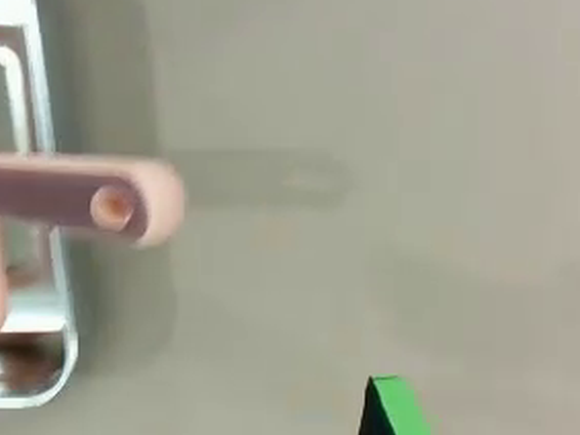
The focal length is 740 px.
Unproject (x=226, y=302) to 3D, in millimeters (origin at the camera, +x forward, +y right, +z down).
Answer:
(327, -28, 38)

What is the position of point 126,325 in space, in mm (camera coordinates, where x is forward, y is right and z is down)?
(333, -74, 50)

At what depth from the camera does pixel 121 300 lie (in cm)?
33.0

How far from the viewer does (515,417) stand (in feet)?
1.09

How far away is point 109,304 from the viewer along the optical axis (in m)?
0.33

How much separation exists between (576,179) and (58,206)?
21.2 cm

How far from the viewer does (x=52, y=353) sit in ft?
1.00

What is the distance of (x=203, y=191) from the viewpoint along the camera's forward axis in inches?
12.45

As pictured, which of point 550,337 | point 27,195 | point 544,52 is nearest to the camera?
point 27,195

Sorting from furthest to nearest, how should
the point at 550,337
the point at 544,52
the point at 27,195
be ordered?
the point at 550,337, the point at 544,52, the point at 27,195

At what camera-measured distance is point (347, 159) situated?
31.0 cm

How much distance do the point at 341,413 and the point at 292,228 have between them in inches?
3.55

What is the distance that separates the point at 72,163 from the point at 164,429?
0.16 meters

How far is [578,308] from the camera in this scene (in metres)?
0.32

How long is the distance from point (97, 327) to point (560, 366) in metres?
0.21

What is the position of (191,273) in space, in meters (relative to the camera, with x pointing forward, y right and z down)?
(0.325, -0.043, 0.025)

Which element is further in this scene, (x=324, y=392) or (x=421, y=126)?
(x=324, y=392)

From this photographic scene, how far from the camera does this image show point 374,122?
1.002ft

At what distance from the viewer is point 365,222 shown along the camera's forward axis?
1.034 ft

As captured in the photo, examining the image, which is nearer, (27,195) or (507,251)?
(27,195)

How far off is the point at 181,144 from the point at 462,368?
0.16 meters
